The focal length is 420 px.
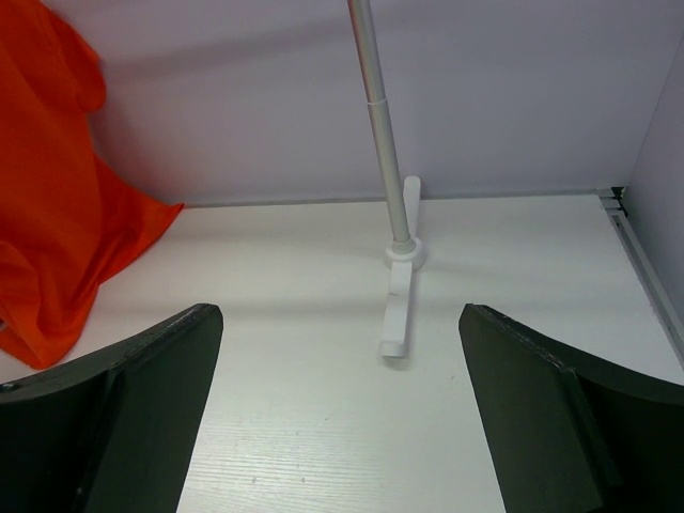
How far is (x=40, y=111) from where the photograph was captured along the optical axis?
61.1cm

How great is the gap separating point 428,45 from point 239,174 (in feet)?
1.33

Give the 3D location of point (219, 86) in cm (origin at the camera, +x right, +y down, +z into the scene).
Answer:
(-19.6, -27.9, 69.1)

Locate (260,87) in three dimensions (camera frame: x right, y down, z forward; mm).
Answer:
(-127, -273, 683)

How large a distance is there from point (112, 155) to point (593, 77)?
0.84 metres

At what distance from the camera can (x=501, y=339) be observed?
0.11m

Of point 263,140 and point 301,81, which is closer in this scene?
point 301,81

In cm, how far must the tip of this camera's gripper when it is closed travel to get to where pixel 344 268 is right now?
50.0

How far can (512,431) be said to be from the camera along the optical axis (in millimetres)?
105

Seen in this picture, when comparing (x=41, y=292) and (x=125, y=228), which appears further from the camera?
(x=125, y=228)

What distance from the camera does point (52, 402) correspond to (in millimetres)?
66

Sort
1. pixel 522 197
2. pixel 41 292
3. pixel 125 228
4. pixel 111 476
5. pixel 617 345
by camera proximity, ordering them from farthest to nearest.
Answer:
1. pixel 125 228
2. pixel 522 197
3. pixel 41 292
4. pixel 617 345
5. pixel 111 476

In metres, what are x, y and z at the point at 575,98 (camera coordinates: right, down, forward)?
(0.355, -0.234, 0.623)

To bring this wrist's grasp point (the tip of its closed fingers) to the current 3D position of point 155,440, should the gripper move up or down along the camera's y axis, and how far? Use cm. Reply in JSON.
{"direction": "down", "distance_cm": 2.4}

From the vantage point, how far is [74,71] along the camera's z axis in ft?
2.19

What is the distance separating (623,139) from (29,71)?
89.7 cm

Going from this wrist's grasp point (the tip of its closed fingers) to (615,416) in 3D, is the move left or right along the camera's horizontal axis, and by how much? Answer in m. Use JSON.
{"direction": "right", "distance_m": 0.043}

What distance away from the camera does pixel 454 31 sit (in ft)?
1.93

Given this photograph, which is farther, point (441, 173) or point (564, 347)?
point (441, 173)

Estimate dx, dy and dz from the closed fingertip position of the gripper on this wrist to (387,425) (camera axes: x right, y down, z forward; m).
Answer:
(0.054, 0.167, 0.313)

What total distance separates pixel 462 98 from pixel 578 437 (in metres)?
0.65

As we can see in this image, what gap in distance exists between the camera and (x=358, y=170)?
2.501ft

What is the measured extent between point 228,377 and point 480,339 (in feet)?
1.55

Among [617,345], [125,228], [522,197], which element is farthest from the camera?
[125,228]

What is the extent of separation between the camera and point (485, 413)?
0.409 feet

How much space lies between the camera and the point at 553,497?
8.5cm

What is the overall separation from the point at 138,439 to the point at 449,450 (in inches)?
16.12
